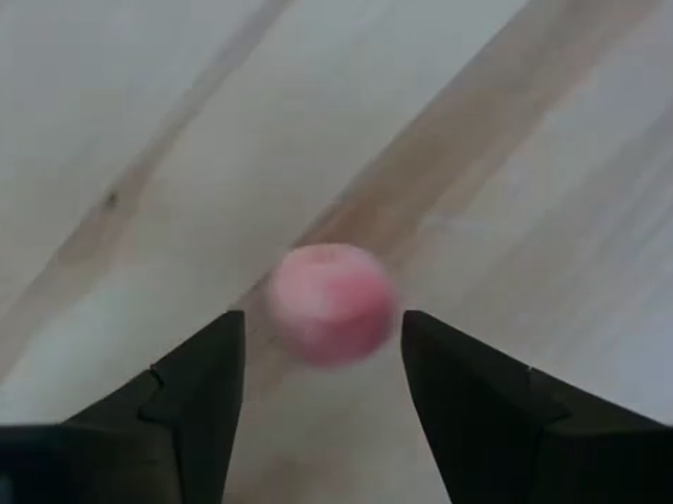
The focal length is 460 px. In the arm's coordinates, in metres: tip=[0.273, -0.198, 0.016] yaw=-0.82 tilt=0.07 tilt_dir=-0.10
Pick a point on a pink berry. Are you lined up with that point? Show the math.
Pink berry: pixel (328, 299)
Going straight down, the gripper lands at: (321, 311)
Gap right in the image ≈ 0.002 m
Gap up in the image ≈ 0.004 m
Image right, in the arm's axes = (cos(yaw), sin(yaw)) = (cos(-0.82), sin(-0.82)) = (0.682, -0.731)
Image up, in the arm's axes = (-sin(yaw), cos(yaw)) = (0.731, 0.682)
Move = gap right × image right + gap up × image up = 0.002 × (0.682, -0.731) + 0.004 × (0.731, 0.682) = (0.004, 0.001) m
New position = tip + move = (0.273, -0.198) + (0.004, 0.001) = (0.277, -0.197) m
Distance to move = √(0.004² + 0.001²) = 0.004 m
Lined up (within 0.02 m)? 0.004 < 0.02, so yes
